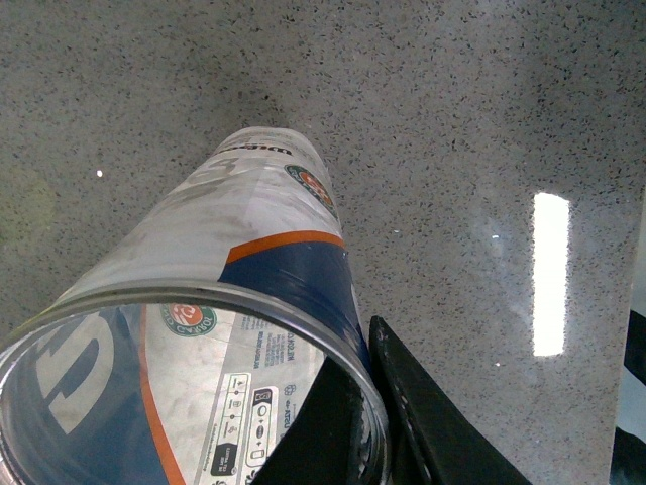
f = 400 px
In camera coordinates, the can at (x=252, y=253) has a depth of 7.4 centimetres.
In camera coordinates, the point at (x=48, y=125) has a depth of 26.7 centimetres.
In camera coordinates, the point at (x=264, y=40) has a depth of 24.2 centimetres.
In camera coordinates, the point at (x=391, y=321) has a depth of 31.7 centimetres.
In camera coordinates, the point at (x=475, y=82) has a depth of 24.8 centimetres.
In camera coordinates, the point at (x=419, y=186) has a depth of 27.4 centimetres.
